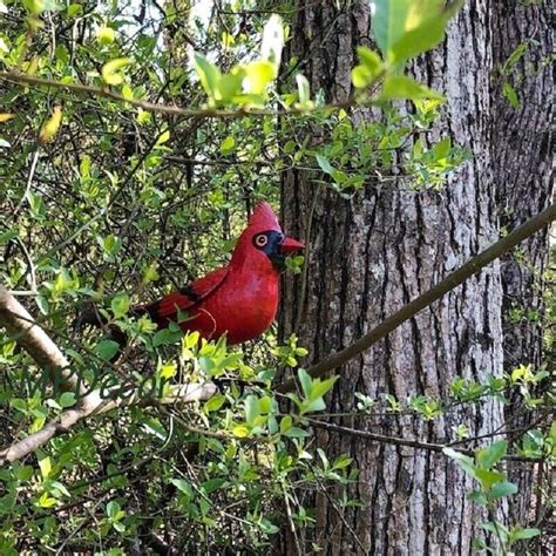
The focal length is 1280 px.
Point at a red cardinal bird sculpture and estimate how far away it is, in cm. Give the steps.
Position in the image: (234, 286)
Opposite edges: (183, 330), (290, 238)
Apparent size = sqrt((290 - 183)**2 + (330 - 238)**2) = 141 px
Real size ~ 17.3 cm
Depth = focal length * real size / apparent size = 1280 * 17.3 / 141 = 157.0 cm
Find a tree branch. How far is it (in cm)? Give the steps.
Position in the image: (406, 440)
Opposite edges: (305, 417), (540, 461)
Apparent size = sqrt((540 - 305)**2 + (461 - 417)**2) = 239 px
Real size ~ 28.3 cm
Depth = focal length * real size / apparent size = 1280 * 28.3 / 239 = 151.6 cm
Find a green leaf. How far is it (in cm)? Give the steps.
Position in the image: (406, 89)
Opposite edges: (382, 86), (441, 95)
Apparent size = sqrt((441 - 382)**2 + (95 - 86)**2) = 60 px
Real size ~ 4.0 cm
Depth = focal length * real size / apparent size = 1280 * 4.0 / 60 = 85.3 cm
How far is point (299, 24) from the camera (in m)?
1.872
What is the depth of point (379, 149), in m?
1.606
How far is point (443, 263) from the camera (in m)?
1.765
